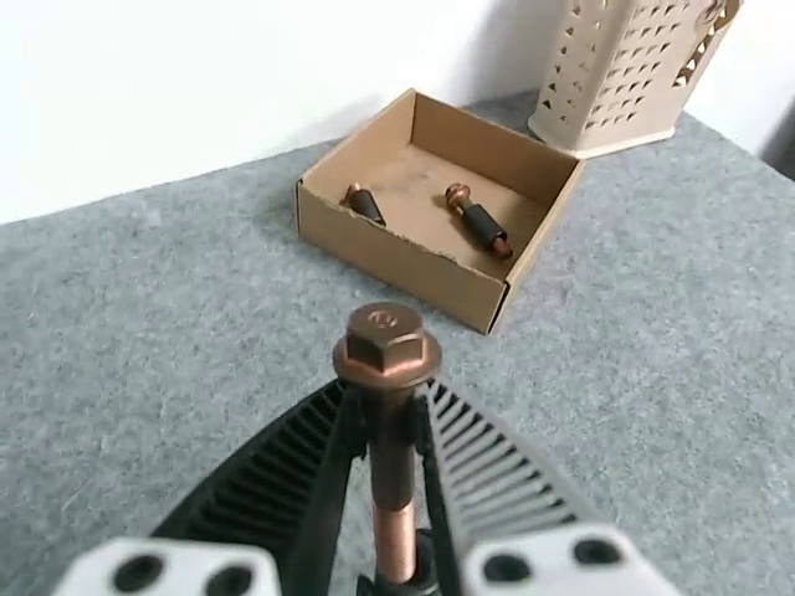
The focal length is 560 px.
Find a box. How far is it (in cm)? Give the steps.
Pixel: (398, 256)
Edges: (337, 145), (536, 249)
Apparent size = √((536 − 337)² + (249 − 145)²) = 225 px
True size ≈ 15.3 cm
Depth = focal length × true size ÷ apparent size = 560 × 15.3 ÷ 225 = 38.1 cm
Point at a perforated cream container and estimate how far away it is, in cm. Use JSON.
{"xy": [627, 68], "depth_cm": 45.3}
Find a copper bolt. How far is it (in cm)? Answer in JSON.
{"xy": [386, 350], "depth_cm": 10.8}
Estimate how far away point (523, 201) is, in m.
0.455
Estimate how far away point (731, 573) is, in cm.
28.0
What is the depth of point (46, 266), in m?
0.351
